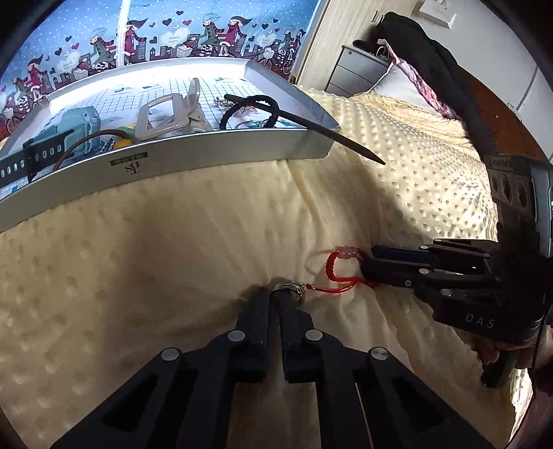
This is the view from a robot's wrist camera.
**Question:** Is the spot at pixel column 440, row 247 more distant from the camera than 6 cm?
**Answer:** Yep

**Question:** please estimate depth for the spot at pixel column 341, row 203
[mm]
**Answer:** 157 mm

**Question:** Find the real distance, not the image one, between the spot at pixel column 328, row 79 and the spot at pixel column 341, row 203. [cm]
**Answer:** 121.3 cm

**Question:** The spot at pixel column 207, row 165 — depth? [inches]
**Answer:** 5.3 in

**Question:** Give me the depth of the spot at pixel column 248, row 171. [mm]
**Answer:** 144 mm

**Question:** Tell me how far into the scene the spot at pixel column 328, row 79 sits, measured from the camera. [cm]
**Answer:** 93.2 cm

